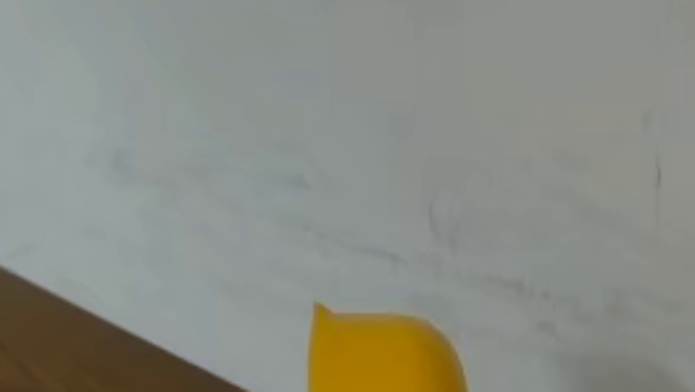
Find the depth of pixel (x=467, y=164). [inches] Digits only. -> 11.5
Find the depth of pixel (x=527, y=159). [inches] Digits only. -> 10.8
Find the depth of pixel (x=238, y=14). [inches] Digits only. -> 12.9
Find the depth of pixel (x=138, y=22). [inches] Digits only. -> 14.6
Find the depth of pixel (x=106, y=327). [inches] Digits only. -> 22.6
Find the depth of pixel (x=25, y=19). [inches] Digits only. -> 17.1
